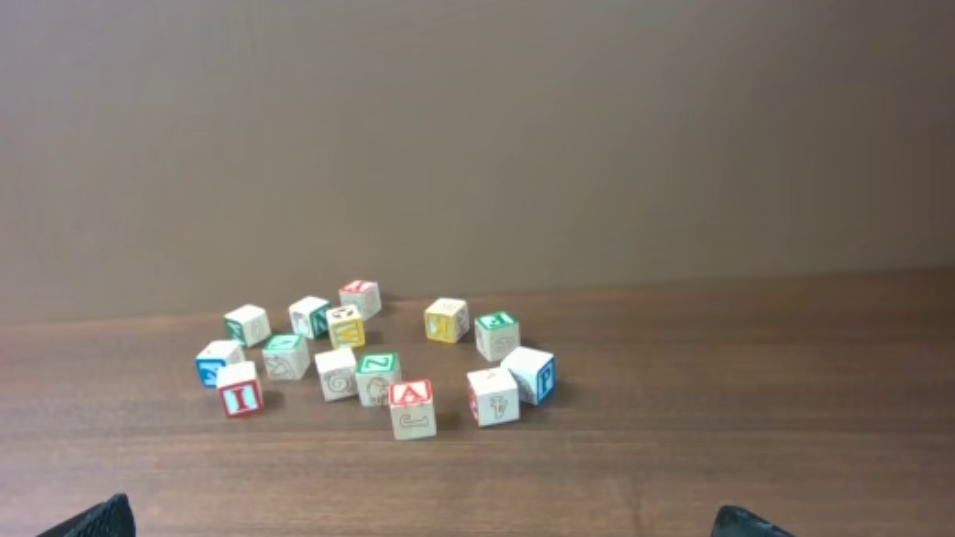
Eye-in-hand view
Question: Which direction, left or right, is a sideways-moving arm going if it passes over the stray cube located at (530, 363) before the green-faced cube located at (380, 372)?
Answer: left

Question: In the image, which direction should the green-faced cube located at (380, 372) be nudged to increase its distance from the stray cube located at (530, 363), left or right?
Answer: left

